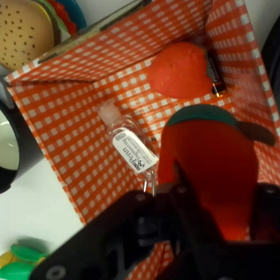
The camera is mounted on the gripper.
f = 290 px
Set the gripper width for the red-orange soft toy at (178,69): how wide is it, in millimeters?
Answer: Somewhere near 50 mm.
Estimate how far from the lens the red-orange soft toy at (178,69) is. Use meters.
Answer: 0.229 m from the camera.
